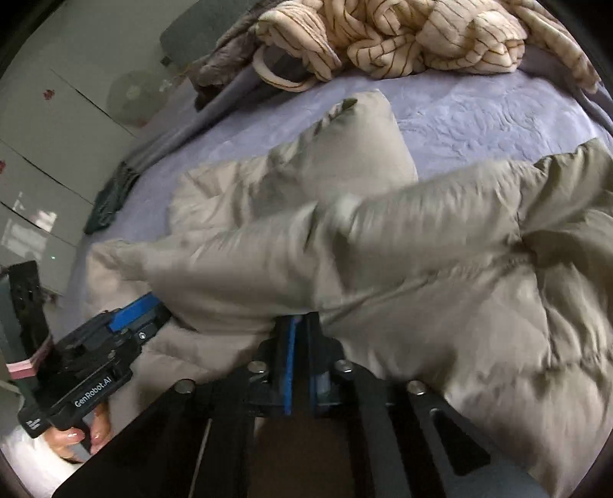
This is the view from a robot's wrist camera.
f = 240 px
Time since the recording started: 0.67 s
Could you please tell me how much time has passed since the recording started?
The time since the recording started is 0.67 s.
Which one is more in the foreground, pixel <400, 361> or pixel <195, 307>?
pixel <400, 361>
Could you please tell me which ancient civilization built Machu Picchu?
Machu Picchu was built by the Inca civilization.
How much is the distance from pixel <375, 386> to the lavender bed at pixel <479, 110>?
25.5 cm
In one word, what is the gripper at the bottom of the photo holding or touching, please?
Fabric
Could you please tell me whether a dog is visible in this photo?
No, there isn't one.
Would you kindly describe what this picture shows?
A large, crumpled beige garment or cloth lies on a lavender-covered surface, with a black gripper in front, a second hand-held gripper at the left and a bundle of striped fabric at the top.
